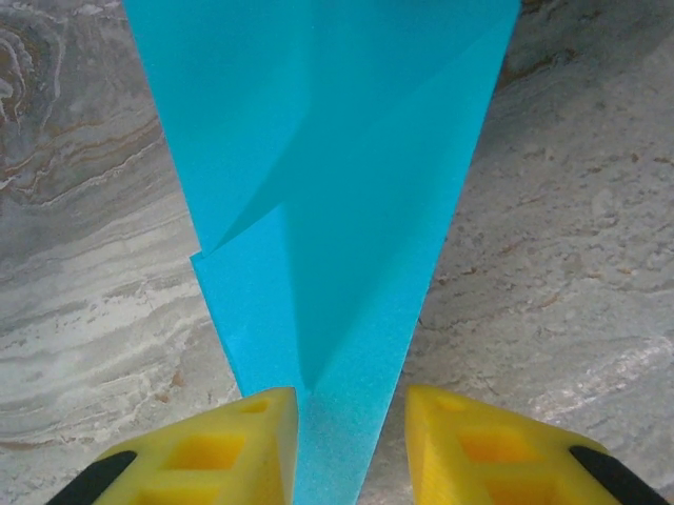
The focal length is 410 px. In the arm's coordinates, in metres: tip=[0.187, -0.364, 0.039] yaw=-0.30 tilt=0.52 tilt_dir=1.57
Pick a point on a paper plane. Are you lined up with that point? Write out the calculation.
Paper plane: pixel (337, 189)
Going straight down, the gripper lands at: (357, 390)
Offset right in the picture ≈ -0.005 m
Offset up in the picture ≈ 0.052 m
Picture right, in the arm's axes = (cos(yaw), sin(yaw)) = (cos(-0.30), sin(-0.30)) = (0.955, -0.296)
Picture up, in the arm's axes = (-sin(yaw), cos(yaw)) = (0.296, 0.955)
Move = offset right × picture right + offset up × picture up = -0.005 × (0.955, -0.296) + 0.052 × (0.296, 0.955) = (0.011, 0.051) m
Target = tip + move = (0.187, -0.364) + (0.011, 0.051) = (0.198, -0.313) m
Length of the move = √(0.011² + 0.051²) = 0.052 m
Lined up (within 0.02 m)? 0.052 ≥ 0.02, so no
